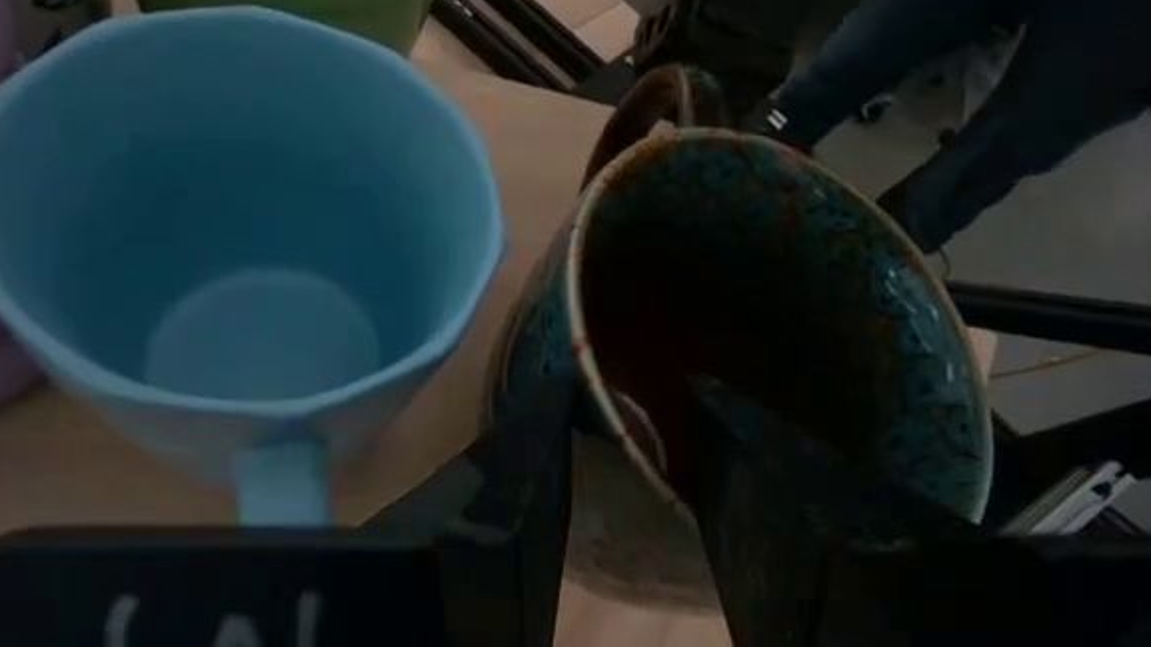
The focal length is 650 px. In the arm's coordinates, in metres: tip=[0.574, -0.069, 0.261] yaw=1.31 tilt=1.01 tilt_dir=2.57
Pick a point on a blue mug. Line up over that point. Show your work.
Blue mug: at (212, 228)
Going straight down, the gripper lands at: (453, 539)
Gap right in the picture ≈ -0.082 m
Gap up in the picture ≈ 0.063 m
Picture right, in the arm's axes = (cos(yaw), sin(yaw)) = (cos(1.31), sin(1.31)) = (0.258, 0.966)
Picture up, in the arm's axes = (-sin(yaw), cos(yaw)) = (-0.966, 0.258)
Move = gap right × picture right + gap up × picture up = -0.082 × (0.258, 0.966) + 0.063 × (-0.966, 0.258) = (-0.082, -0.063) m
Goal = tip + move = (0.574, -0.069) + (-0.082, -0.063) = (0.492, -0.132) m
Distance to move = √((-0.082)² + (-0.063)²) = 0.103 m
Lined up before moving (within 0.02 m)? 0.103 ≥ 0.02, so no
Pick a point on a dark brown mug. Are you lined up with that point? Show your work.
Dark brown mug: at (772, 328)
Going straight down, the gripper lands at: (453, 539)
Gap right in the picture ≈ 0.067 m
Gap up in the picture ≈ 0.049 m
Picture right, in the arm's axes = (cos(yaw), sin(yaw)) = (cos(1.31), sin(1.31)) = (0.258, 0.966)
Picture up, in the arm's axes = (-sin(yaw), cos(yaw)) = (-0.966, 0.258)
Move = gap right × picture right + gap up × picture up = 0.067 × (0.258, 0.966) + 0.049 × (-0.966, 0.258) = (-0.030, 0.077) m
Goal = tip + move = (0.574, -0.069) + (-0.030, 0.077) = (0.544, 0.008) m
Distance to move = √((-0.030)² + 0.077²) = 0.083 m
Lined up (within 0.02 m)? 0.083 ≥ 0.02, so no
